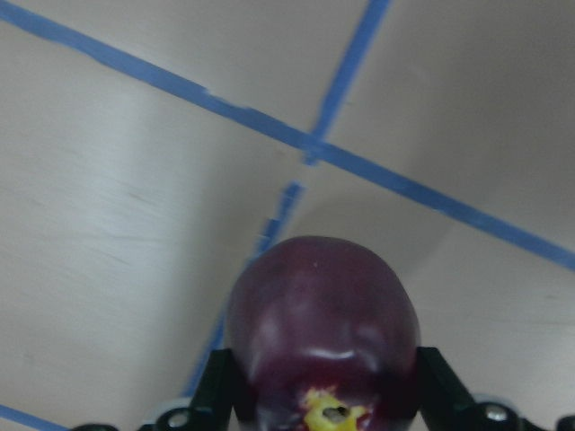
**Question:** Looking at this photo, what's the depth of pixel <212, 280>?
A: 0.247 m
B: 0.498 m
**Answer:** A: 0.247 m

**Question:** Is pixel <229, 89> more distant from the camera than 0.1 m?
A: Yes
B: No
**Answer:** A: Yes

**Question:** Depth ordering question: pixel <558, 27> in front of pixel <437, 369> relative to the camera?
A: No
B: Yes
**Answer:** A: No

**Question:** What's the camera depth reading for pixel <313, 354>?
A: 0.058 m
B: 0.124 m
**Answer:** B: 0.124 m

